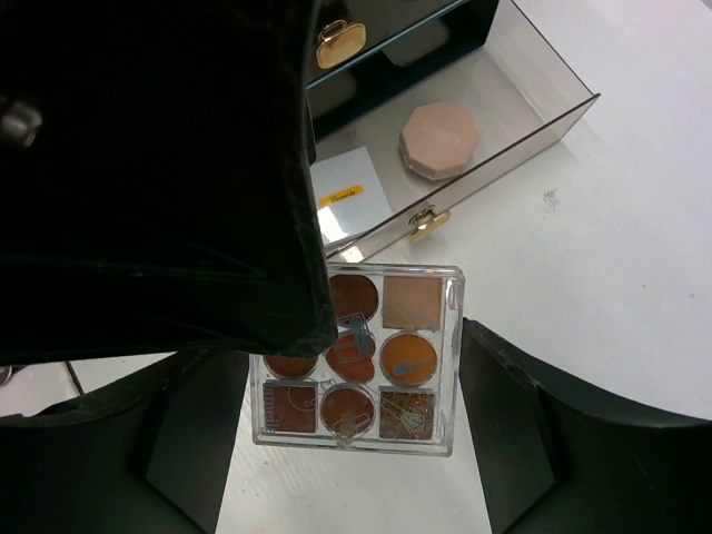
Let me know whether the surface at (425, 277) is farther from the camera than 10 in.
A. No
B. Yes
A
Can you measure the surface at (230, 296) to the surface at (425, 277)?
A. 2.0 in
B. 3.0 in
B
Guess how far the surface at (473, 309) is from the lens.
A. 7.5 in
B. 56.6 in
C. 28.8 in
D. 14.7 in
D
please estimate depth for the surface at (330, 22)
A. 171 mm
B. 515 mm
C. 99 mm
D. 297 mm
D
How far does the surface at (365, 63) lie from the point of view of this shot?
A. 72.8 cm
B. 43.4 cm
B
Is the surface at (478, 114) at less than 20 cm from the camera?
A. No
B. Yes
A
